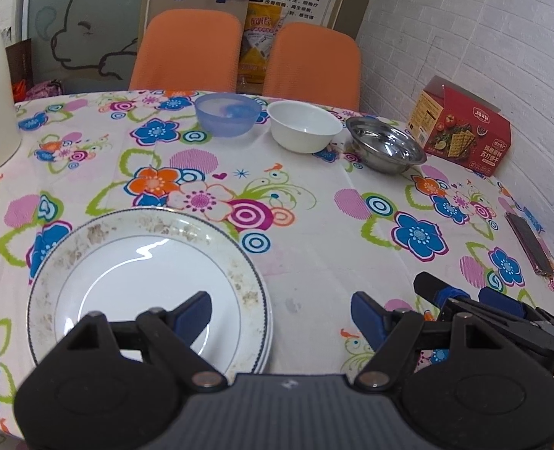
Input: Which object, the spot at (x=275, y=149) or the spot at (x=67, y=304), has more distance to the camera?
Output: The spot at (x=275, y=149)
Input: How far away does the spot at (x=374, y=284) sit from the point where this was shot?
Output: Around 26.7 cm
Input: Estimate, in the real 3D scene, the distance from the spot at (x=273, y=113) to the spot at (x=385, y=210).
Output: Around 21.9 cm
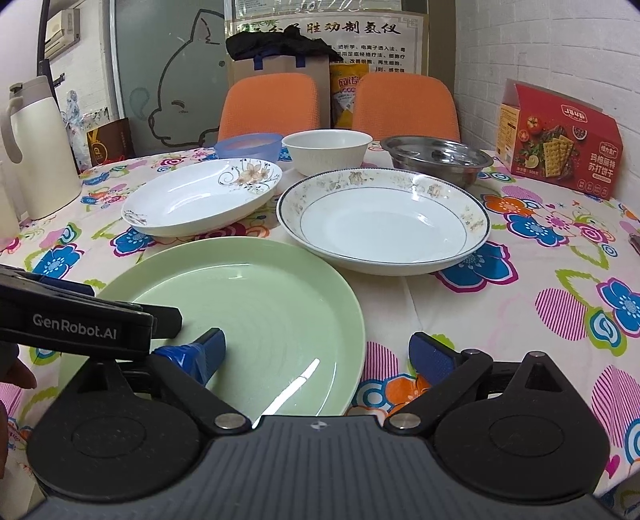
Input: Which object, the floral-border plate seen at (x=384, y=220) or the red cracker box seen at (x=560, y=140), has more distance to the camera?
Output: The red cracker box
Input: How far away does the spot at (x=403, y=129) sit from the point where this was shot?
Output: Around 89.5 cm
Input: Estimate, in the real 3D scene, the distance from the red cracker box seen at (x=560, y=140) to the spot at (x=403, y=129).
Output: Around 62.0 cm
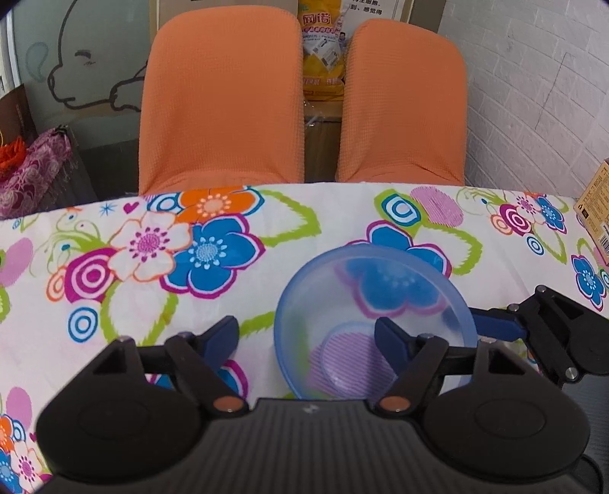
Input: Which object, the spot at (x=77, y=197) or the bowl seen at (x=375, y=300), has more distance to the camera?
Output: The spot at (x=77, y=197)
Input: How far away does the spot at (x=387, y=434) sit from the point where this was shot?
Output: Around 4.9 cm
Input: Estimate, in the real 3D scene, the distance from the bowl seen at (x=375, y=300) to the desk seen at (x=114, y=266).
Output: Around 18.3 cm
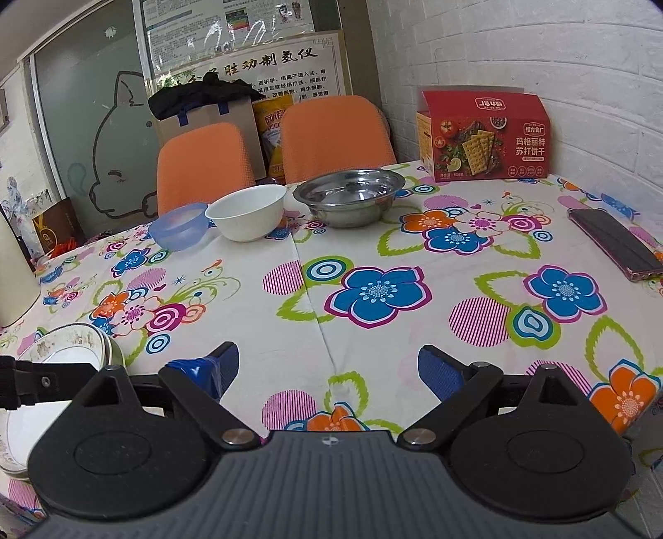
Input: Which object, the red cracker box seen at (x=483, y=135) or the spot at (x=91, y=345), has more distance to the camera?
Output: The red cracker box seen at (x=483, y=135)
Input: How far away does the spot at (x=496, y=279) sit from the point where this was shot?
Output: Around 25.8 cm
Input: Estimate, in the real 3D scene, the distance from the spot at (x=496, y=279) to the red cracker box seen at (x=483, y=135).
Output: Around 30.3 cm
